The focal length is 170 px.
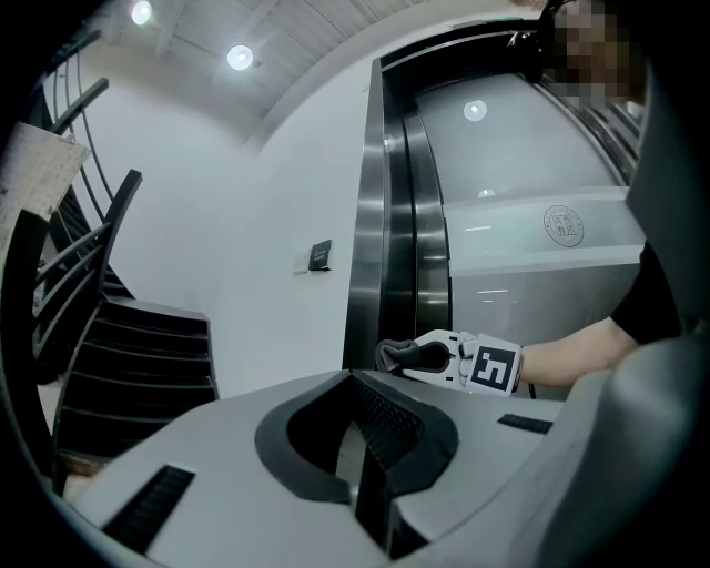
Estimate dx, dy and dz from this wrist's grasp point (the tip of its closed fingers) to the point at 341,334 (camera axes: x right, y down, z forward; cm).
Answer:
(-4.0, 8.1, 27.5)

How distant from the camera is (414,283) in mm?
480

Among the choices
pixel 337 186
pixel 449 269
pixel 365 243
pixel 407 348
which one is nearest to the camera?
pixel 407 348

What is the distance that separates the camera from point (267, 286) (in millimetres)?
682

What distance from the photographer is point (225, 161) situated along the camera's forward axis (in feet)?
7.64

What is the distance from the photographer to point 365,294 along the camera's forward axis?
32.8 cm

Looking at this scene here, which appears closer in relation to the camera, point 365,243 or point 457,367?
point 457,367

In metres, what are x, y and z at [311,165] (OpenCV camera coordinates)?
(-0.220, -0.572, 0.748)

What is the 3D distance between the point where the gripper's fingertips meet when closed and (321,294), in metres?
0.37

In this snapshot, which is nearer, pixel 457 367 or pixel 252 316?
pixel 457 367

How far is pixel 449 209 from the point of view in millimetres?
472

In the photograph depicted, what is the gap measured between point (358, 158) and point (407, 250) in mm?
376

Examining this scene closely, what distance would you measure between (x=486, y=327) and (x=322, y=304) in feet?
1.43

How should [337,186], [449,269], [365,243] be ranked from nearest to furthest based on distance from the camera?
1. [365,243]
2. [449,269]
3. [337,186]

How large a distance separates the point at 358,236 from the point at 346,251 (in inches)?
3.24

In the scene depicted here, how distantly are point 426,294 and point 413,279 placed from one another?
0.06 meters

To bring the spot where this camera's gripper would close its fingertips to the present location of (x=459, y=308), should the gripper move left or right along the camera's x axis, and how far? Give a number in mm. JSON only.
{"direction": "right", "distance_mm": 272}

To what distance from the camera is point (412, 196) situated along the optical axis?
0.55m

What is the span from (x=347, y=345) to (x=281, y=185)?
1.02m

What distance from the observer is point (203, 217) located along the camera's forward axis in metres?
2.19

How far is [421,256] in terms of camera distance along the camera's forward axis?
486mm

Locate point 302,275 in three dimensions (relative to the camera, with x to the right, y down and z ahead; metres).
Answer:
(-0.176, -0.008, 0.550)

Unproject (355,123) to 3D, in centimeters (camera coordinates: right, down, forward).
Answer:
(0.5, -73.7, 63.2)

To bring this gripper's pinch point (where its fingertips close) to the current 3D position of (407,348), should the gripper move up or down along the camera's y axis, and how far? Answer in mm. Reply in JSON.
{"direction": "down", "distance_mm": 70}

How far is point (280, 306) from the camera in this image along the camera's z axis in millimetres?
593

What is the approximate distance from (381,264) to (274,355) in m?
0.52

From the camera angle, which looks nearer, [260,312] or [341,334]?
[341,334]
